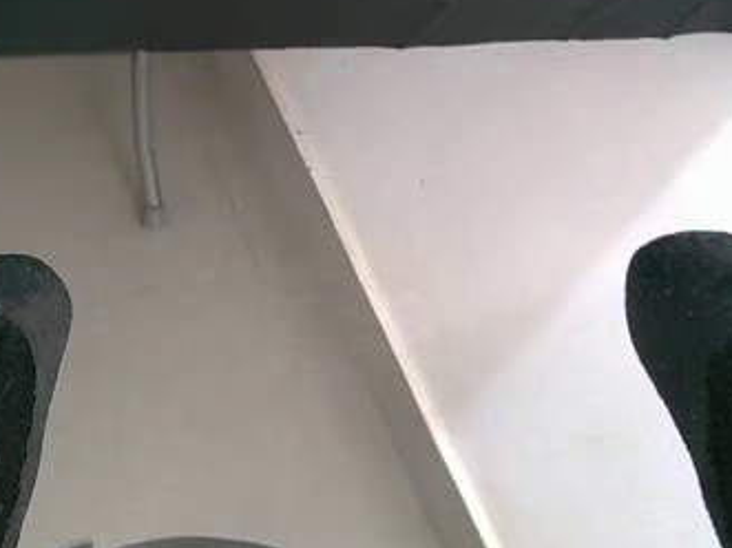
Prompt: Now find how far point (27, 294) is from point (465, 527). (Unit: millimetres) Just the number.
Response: 1058

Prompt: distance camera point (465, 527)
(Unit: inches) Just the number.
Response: 43.1

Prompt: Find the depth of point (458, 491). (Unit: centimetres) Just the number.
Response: 108.8

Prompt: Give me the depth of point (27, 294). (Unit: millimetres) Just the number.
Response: 90

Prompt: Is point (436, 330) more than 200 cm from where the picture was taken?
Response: No

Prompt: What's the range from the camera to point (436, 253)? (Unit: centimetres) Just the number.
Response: 104.8

